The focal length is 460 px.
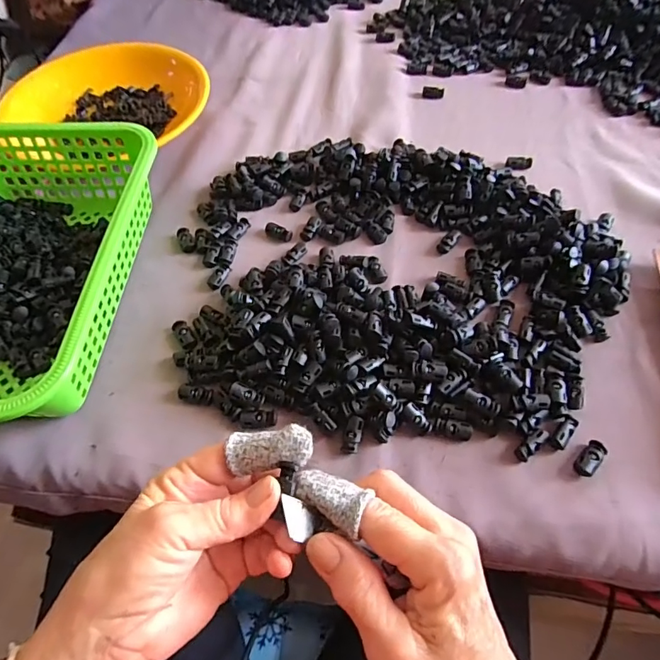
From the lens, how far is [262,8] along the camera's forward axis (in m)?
0.704

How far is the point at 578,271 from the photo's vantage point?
15.46 inches

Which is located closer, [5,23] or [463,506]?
[463,506]

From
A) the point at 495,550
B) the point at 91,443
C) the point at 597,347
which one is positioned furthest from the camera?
the point at 597,347

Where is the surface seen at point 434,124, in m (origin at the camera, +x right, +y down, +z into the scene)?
(0.126, -0.249, 0.553)

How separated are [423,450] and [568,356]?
0.142 m

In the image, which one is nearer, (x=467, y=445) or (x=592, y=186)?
(x=467, y=445)

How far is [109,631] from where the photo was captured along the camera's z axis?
0.629ft

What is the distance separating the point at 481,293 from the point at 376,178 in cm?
16.1

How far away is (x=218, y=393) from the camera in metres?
0.362

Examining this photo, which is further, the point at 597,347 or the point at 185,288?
the point at 185,288

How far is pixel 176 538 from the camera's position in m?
0.204

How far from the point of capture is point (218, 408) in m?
0.358

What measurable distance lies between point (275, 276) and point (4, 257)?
0.251 metres

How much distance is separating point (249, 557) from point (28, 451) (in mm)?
215

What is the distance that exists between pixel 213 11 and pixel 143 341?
0.601 metres

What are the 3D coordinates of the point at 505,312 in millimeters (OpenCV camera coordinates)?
(152, -16, 396)

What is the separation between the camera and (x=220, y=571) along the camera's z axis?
23.5 cm

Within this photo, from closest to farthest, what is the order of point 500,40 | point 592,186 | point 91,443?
point 91,443, point 592,186, point 500,40

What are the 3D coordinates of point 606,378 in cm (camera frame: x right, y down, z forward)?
(22.5, 3.9, 37.0)

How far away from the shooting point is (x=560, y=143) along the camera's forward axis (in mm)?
528

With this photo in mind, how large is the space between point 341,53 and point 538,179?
0.333 metres

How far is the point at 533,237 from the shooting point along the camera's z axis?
41.1 cm
